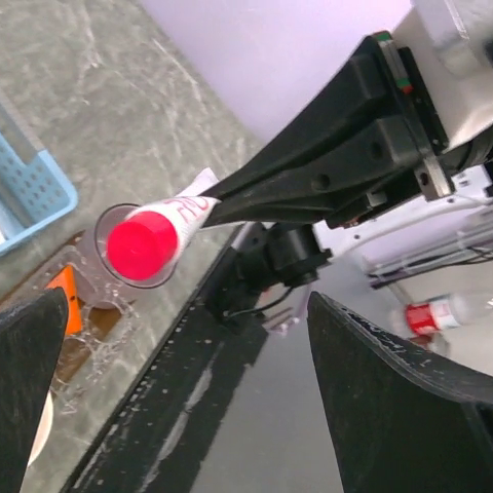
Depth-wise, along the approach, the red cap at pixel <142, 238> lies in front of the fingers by 3.9 cm.
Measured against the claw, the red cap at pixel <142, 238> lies left.
